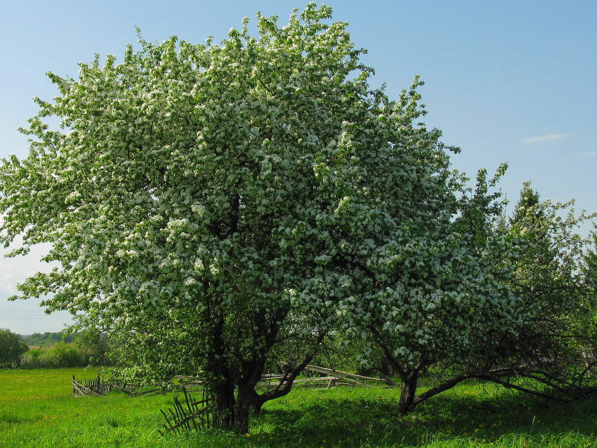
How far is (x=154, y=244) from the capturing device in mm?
12862

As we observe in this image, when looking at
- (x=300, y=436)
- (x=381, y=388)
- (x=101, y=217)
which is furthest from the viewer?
(x=381, y=388)

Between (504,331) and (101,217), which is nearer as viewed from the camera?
(101,217)

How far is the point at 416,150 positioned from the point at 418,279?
450 centimetres

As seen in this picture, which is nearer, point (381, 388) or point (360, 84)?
point (360, 84)

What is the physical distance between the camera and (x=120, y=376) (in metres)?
17.7

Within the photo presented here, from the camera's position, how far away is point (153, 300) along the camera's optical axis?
39.4ft

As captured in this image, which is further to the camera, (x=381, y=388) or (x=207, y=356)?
(x=381, y=388)

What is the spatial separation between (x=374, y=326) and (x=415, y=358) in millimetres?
1872

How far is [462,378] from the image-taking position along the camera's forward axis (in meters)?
16.7

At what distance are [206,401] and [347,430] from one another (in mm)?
4655

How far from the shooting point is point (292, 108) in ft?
50.5

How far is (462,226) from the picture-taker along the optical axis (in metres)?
15.7

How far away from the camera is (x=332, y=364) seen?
1967cm

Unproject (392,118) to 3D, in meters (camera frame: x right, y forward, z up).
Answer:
(3.05, 16.84, 3.45)

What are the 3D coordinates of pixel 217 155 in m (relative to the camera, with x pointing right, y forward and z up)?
(-2.19, 14.06, 1.88)

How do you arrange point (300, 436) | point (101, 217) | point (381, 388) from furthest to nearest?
point (381, 388)
point (300, 436)
point (101, 217)

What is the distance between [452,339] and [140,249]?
8.74 metres

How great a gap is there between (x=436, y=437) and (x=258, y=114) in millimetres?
9487

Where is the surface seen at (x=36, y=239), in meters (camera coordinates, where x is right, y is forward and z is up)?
(-8.04, 15.92, -0.46)

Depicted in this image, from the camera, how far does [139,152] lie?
46.1 feet

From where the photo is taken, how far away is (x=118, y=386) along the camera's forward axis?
38.2 meters

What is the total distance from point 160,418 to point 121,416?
4008 mm
